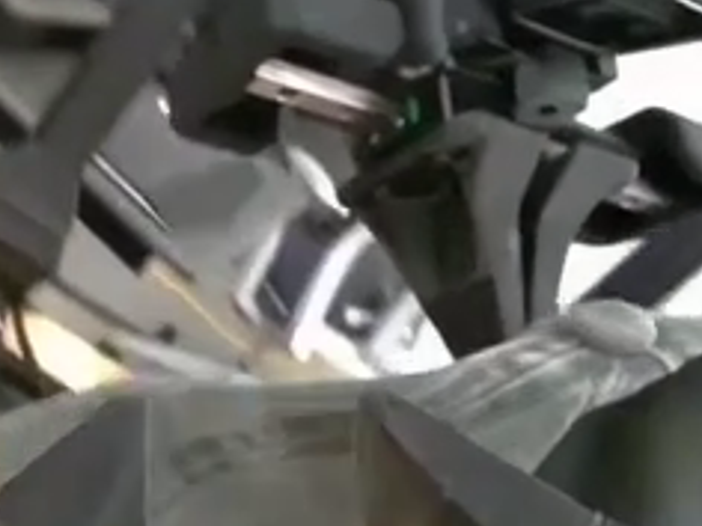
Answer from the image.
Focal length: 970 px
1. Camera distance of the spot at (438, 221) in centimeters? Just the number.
29.4
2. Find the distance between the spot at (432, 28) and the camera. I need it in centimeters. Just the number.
29.3
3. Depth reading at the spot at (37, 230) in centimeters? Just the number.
61.5
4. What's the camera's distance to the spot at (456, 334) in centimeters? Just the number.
29.2
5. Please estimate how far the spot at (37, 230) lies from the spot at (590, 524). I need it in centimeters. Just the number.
58.7
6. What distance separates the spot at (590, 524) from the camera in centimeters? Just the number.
7.5
